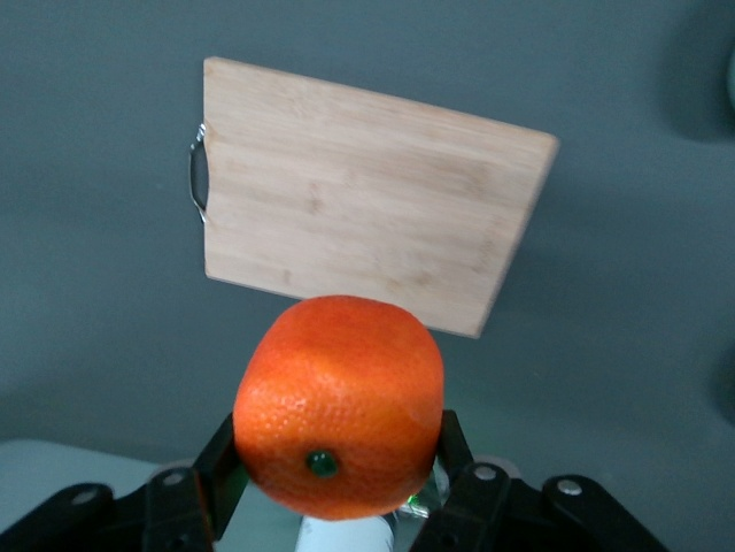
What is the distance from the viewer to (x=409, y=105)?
0.40 meters

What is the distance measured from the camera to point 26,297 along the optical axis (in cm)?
58.2

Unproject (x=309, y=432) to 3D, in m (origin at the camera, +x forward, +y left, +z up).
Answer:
(0.118, 0.016, -0.040)

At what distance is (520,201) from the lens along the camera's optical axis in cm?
43.6

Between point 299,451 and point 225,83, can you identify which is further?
point 225,83

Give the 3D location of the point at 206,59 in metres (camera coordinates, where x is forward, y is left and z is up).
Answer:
(0.408, 0.152, 0.204)

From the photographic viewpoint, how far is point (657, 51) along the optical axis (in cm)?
37.0

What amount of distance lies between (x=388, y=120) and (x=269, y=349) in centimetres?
32.5

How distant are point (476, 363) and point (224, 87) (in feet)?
1.38

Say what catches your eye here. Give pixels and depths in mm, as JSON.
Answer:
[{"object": "board", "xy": [355, 217], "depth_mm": 464}]

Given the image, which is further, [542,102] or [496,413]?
[496,413]

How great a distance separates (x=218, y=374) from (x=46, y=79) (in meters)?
0.39

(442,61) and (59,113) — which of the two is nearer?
(442,61)

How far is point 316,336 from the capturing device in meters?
0.13

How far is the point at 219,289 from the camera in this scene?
0.54 metres

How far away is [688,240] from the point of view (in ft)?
1.48

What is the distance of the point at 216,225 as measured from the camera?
48.7 cm

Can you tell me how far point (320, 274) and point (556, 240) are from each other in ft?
0.84
